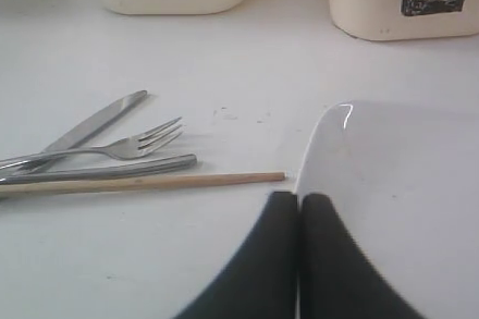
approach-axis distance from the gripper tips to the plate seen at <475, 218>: 0.175 metres
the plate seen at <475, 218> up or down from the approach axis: down
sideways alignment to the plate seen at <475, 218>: 0.109 metres to the right
